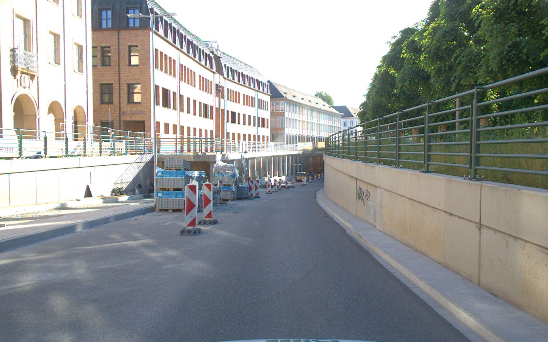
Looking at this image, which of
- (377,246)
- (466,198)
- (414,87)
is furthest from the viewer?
(414,87)

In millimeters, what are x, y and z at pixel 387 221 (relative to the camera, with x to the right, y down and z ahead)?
(2548, 1191, 10771)

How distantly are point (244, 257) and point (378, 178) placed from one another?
16.0ft

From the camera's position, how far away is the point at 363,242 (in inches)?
402

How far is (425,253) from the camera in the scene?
798 cm

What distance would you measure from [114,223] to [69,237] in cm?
317

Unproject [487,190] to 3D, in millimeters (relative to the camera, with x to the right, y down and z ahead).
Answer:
(2551, 257, 5630)

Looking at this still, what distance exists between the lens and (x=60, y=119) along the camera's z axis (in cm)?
3299

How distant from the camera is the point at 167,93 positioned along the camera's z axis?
54.1 metres

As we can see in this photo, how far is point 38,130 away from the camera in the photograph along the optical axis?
29444 mm

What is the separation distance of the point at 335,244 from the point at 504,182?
4.19 meters

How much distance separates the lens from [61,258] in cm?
804

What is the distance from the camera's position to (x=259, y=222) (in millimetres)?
14501

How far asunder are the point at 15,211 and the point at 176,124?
131 ft

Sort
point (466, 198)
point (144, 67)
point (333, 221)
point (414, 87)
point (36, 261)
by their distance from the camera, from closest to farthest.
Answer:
1. point (466, 198)
2. point (36, 261)
3. point (333, 221)
4. point (414, 87)
5. point (144, 67)

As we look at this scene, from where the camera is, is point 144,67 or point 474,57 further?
point 144,67

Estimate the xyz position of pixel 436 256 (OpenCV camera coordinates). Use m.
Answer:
(2.55, 1.35, 7.45)

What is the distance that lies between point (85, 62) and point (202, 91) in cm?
3321

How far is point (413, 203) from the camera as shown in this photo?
8.72 metres

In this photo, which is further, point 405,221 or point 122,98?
point 122,98

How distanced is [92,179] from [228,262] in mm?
21047

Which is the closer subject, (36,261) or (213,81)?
(36,261)

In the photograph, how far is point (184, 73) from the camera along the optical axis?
61044 millimetres
